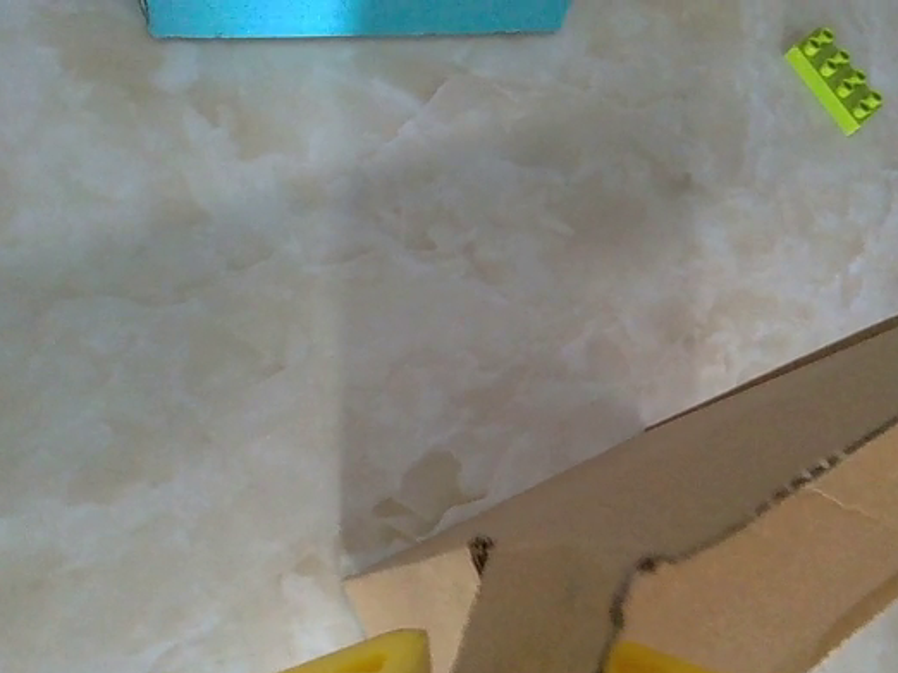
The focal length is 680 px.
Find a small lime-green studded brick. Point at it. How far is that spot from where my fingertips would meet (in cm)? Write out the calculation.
Where the fingertips would meet: pixel (500, 666), depth ~ 9.4 cm
Small lime-green studded brick: pixel (843, 90), depth ~ 40.1 cm
Forward = object depth - fingertip depth = 40.1 - 9.4 = 30.7 cm
Right of the fingertips ~ 20.9 cm
Down from the fingertips ~ -23.1 cm
Total distance = sqrt(forward**2 + right**2 + down**2) = sqrt(30.7**2 + 20.9**2 + (-23.1)**2) = 43.7 cm
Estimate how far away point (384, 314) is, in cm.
28.2
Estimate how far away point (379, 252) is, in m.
0.289
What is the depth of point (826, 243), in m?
0.383
